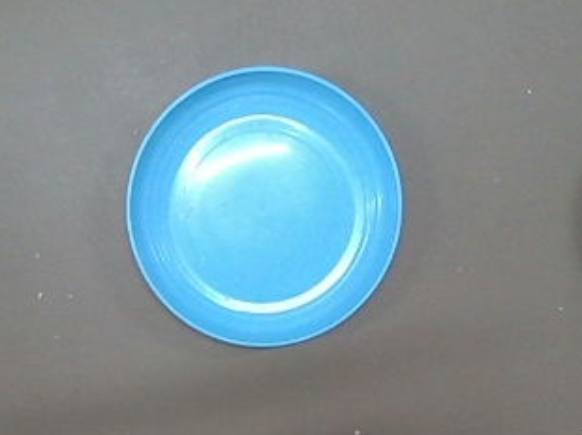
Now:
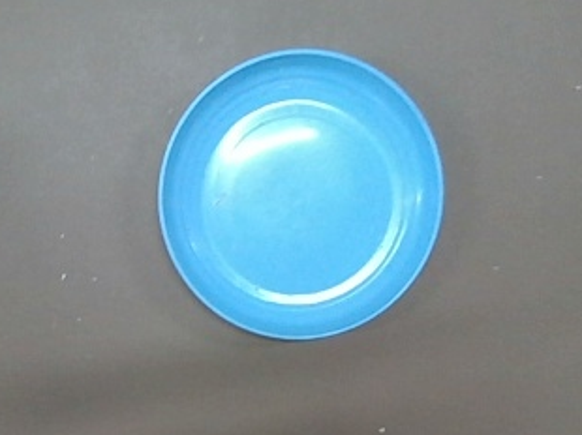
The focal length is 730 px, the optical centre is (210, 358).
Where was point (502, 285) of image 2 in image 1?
[466, 286]
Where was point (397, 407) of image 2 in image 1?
[370, 409]
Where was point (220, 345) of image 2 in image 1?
[195, 356]
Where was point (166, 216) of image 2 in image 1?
[135, 232]
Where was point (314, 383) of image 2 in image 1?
[288, 388]
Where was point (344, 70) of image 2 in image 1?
[300, 85]
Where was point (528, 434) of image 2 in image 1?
[501, 430]
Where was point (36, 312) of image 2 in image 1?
[15, 330]
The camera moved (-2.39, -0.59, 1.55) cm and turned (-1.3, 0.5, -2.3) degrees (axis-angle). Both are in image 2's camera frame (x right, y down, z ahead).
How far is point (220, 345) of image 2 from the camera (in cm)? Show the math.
Same point in image 1: (195, 356)
Lens distortion: small
With the camera's turn undone = (195, 356) rotated by (1.3, -0.5, 2.3) degrees = (189, 339)
Disparity in x = 189 - 220 = -31 px
Pixels from centre = 189 - 210 = -21 px
Depth = (focal length · move right - pixels from centre · move ahead) / disparity = (730 · (-2.39) - (-21) · 1.55) / (-31) = (-1744.7 - (-32.55)) / (-31) = -1712.15 / (-31) = 55.2 cm
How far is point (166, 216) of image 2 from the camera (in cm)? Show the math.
Same point in image 1: (135, 232)
Lens distortion: small
With the camera's turn undone = (135, 232) rotated by (1.3, -0.5, 2.3) degrees = (134, 212)
Disparity in x = 134 - 166 = -32 px
Pixels from centre = 134 - 210 = -76 px
Depth = (focal length · move right - pixels from centre · move ahead) / disparity = (730 · (-2.39) - (-76) · 1.55) / (-32) = (-1744.7 - (-117.8)) / (-32) = -1626.9 / (-32) = 50.8 cm
